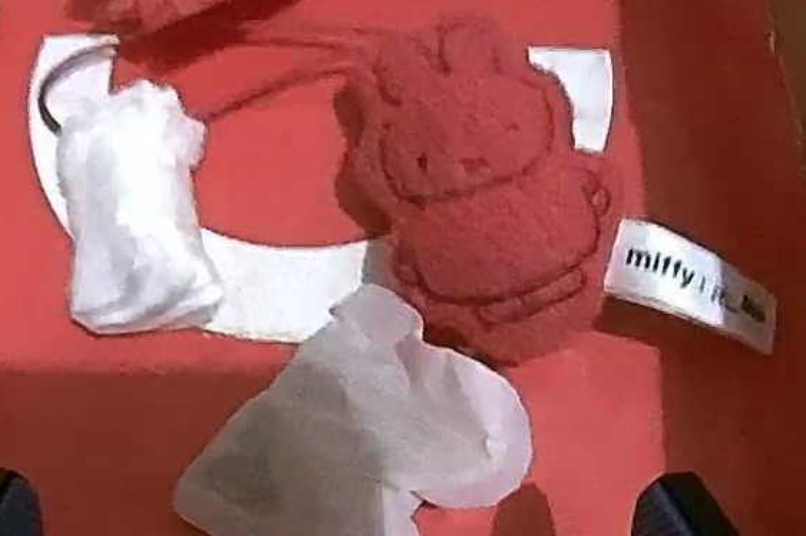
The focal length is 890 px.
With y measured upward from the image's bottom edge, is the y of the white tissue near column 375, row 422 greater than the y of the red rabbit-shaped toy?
No.

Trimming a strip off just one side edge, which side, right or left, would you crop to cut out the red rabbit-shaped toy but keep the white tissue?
Right.

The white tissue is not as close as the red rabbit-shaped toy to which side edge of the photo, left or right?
Right.

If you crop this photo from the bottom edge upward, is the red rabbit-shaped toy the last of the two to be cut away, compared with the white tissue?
Yes.

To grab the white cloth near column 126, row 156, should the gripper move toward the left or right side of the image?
Left.

